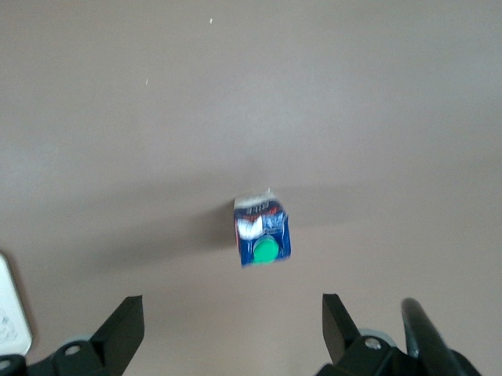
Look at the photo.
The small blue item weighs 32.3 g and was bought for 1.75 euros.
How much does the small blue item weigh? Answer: The small blue item weighs 32.3 g.
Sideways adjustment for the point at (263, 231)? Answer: 2.6 centimetres right
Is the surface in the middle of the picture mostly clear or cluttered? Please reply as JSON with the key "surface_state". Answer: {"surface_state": "mostly clear"}
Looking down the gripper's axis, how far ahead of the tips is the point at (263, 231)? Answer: 22.4 centimetres
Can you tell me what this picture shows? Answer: A small blue package with white and green markings sits on a plain greyish surface, with black gripper fingers at the bottom and part of a white object at the left edge.
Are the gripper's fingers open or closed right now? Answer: They are open.
